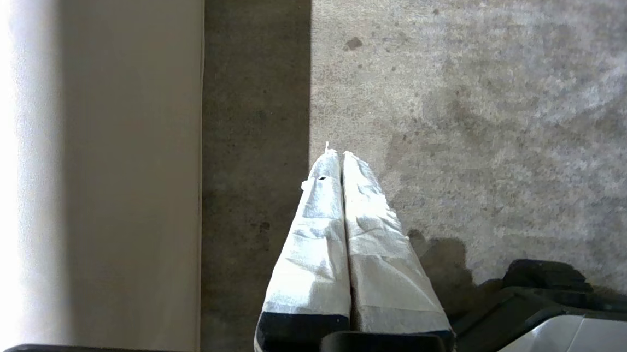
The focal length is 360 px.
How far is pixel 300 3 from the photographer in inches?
22.55

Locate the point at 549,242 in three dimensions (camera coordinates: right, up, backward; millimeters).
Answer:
(382, -107, -574)

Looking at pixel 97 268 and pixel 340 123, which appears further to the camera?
pixel 340 123

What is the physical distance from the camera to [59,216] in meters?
0.170

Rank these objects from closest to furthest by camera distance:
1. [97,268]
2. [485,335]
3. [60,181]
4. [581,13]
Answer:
[60,181]
[97,268]
[485,335]
[581,13]

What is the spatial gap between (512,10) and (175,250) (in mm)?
606

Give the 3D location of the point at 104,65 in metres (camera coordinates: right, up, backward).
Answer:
(-0.122, 0.064, -0.202)

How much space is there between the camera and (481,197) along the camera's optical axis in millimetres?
574

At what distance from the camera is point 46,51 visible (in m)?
0.163

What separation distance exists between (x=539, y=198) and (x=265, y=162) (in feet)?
1.467

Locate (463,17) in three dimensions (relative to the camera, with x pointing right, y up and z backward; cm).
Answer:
(24.0, 25.3, -56.9)

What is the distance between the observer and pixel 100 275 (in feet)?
0.659

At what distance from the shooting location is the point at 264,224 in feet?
1.902

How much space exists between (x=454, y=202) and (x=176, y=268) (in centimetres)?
43.9

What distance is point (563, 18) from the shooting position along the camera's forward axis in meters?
0.566

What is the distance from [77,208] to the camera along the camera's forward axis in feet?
0.596

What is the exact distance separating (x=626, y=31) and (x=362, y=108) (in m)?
0.429

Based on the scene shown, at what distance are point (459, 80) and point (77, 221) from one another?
55.8 centimetres

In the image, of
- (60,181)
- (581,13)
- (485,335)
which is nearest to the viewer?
(60,181)

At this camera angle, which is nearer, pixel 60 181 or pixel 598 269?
pixel 60 181

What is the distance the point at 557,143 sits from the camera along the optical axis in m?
0.570

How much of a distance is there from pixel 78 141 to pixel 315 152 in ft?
1.366

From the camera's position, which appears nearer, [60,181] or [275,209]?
[60,181]
